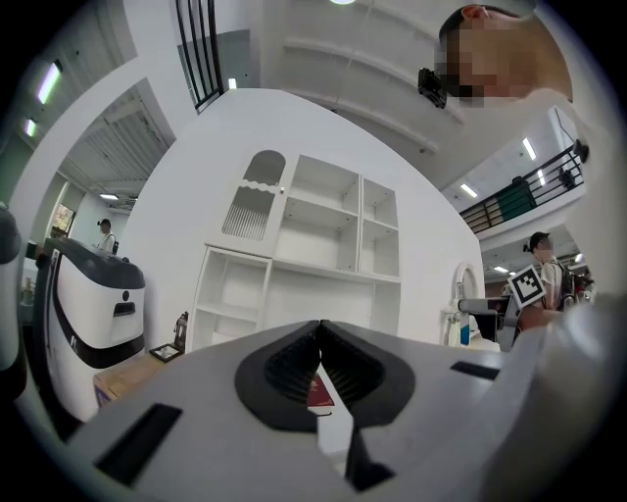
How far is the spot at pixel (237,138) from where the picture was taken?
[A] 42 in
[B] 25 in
[A]

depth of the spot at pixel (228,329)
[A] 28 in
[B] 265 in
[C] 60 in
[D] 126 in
[A]

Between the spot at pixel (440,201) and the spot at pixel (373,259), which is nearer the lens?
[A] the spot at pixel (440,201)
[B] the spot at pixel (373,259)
[B]

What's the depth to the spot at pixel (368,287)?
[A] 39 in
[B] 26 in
[A]

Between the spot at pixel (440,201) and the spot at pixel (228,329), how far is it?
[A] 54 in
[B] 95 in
[B]

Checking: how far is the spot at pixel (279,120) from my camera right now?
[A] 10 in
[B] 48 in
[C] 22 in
[B]

